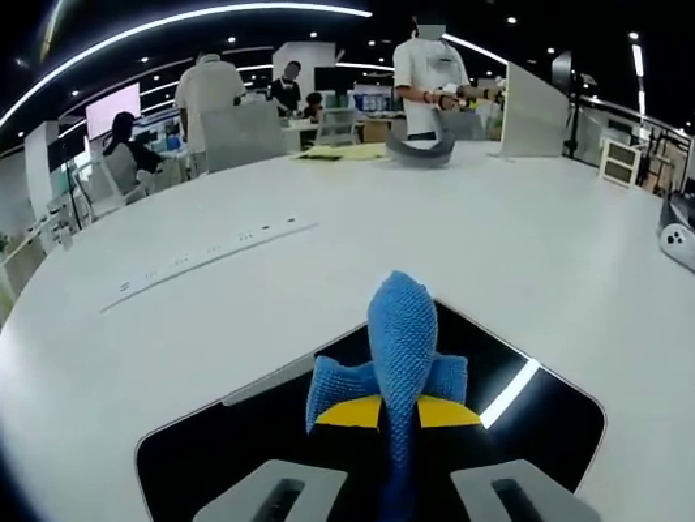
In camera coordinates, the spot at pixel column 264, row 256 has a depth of 0.275 meters.
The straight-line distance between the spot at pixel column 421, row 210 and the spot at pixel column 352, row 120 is 2.814 meters.
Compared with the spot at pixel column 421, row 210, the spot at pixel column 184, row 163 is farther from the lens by 1.673 meters.
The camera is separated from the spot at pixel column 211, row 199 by 0.501 meters.
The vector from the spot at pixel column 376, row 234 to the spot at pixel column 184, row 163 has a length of 2.432 meters.
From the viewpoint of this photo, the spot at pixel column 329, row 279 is 0.230 meters away.
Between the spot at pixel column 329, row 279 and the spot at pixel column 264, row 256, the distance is 0.087 meters.
